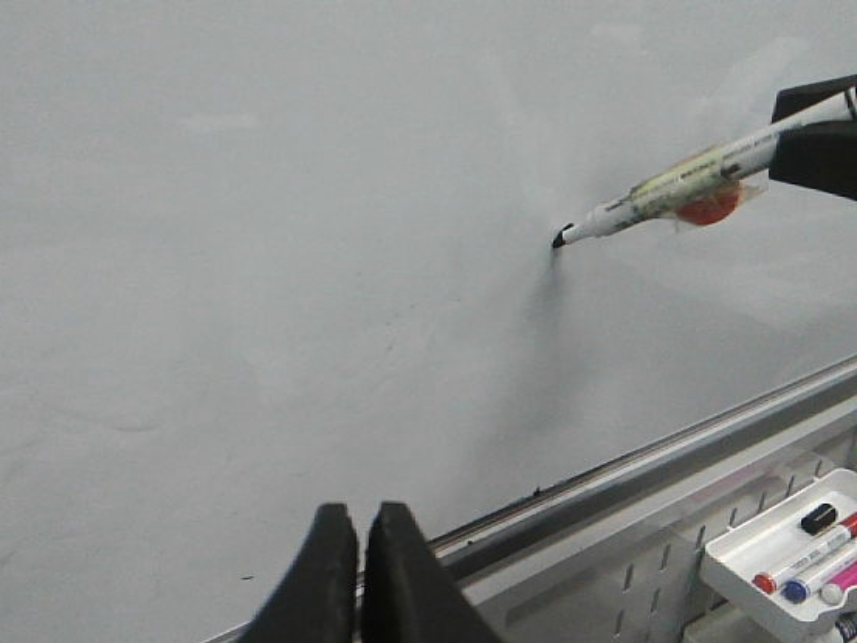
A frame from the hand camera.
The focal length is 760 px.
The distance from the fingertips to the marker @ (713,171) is 25.4 cm.
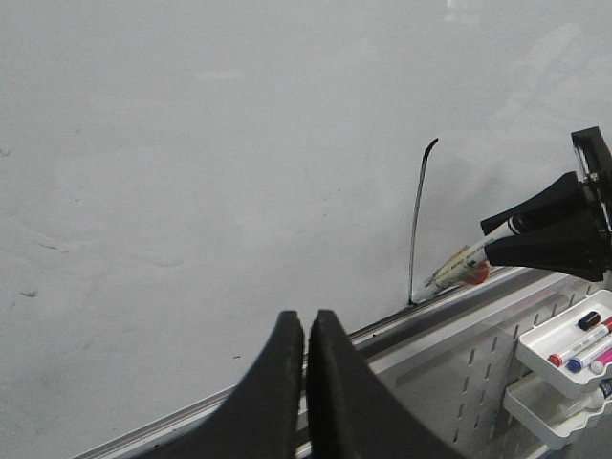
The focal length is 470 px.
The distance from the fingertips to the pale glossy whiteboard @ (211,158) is 16.9 cm.
